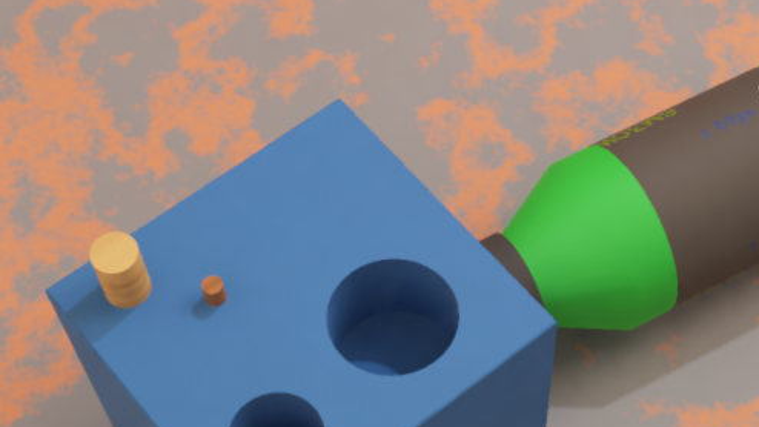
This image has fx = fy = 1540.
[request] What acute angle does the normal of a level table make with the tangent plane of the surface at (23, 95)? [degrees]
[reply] approx. 90 deg
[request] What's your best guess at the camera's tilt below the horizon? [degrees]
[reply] approx. 58 deg
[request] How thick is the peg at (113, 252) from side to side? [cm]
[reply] approx. 1.1 cm
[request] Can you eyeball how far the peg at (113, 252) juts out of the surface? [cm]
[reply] approx. 1.6 cm
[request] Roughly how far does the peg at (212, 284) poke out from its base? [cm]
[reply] approx. 0.6 cm
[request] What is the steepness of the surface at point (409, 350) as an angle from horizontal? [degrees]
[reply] approx. 0 deg
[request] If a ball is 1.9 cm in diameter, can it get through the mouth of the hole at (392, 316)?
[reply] yes
